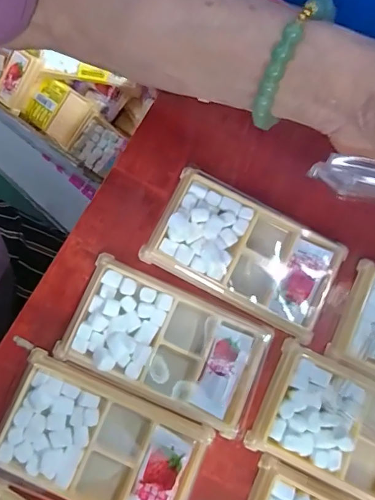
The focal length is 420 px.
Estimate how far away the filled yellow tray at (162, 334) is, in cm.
29.0
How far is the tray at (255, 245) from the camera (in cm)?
30.4
